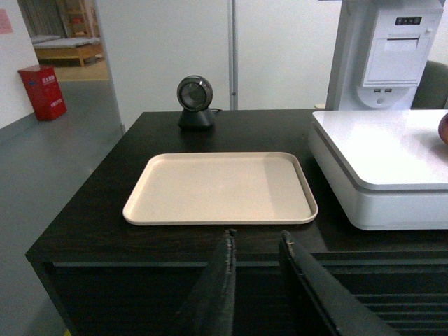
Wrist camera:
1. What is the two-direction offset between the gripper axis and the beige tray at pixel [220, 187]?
2.5cm left, then 21.1cm down
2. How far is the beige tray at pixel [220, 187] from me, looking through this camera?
50.8cm
